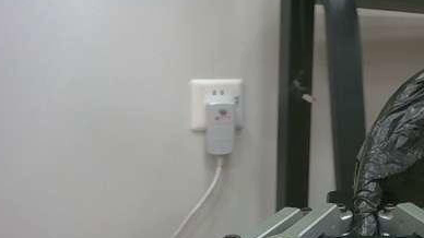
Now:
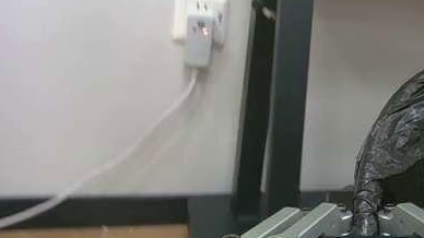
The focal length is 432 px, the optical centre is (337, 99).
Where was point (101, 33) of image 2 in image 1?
[118, 136]
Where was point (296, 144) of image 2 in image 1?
hidden
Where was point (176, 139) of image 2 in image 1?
[203, 231]
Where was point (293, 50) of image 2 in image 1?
[352, 136]
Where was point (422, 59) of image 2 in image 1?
out of view
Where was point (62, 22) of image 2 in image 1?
[77, 131]
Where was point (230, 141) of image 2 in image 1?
[257, 223]
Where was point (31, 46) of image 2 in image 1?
[44, 162]
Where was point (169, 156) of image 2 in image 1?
out of view
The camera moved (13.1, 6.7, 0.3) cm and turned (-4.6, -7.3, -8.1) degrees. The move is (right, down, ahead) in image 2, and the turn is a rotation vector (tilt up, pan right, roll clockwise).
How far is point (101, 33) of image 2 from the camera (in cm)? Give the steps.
Same point in image 1: (118, 136)
Lens distortion: small
Corrected for the turn = (118, 136) rotated by (4.6, 7.3, 8.1) degrees = (183, 75)
Parallax in x = 183 - 101 = 82 px
Pixels from centre = 183 - 337 = -154 px
Depth = (focal length * move right - pixels from centre * move ahead) / parallax = (432 * 13.1 - (-154) * 0.3) / 82 = (5659.2 - (-46.2)) / 82 = 5705.4 / 82 = 69.6 cm
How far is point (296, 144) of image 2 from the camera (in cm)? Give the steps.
Same point in image 1: hidden, so can't triangulate
Depth by eye: about 51.6 cm
